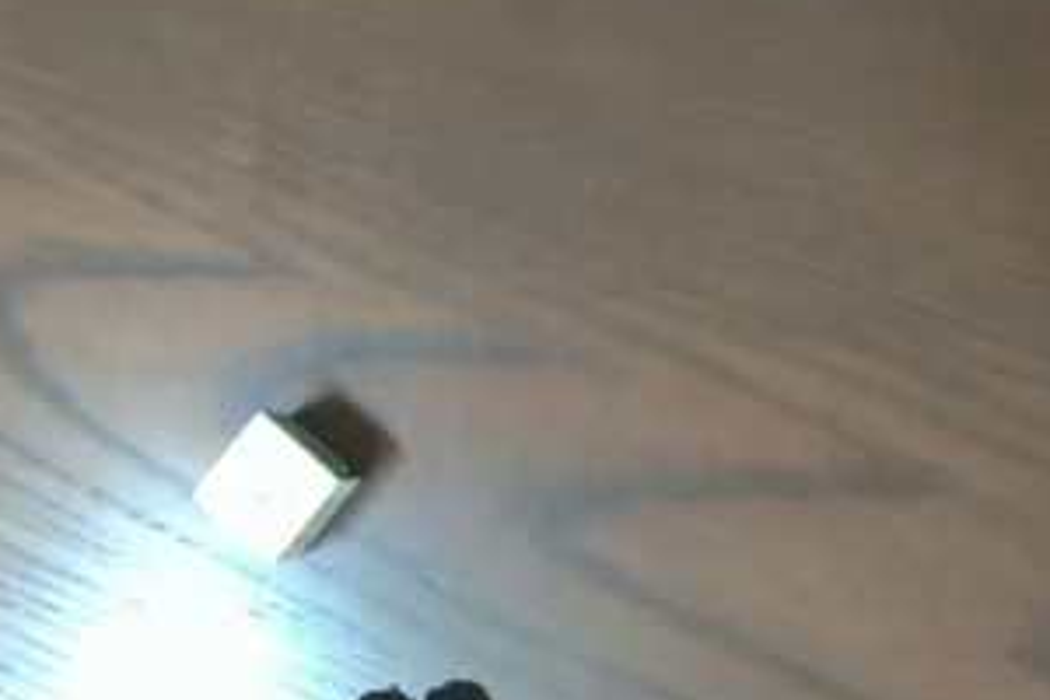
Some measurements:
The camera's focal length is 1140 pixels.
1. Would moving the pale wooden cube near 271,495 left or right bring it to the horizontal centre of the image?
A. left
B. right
B.
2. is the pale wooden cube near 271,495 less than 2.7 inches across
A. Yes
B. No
A.
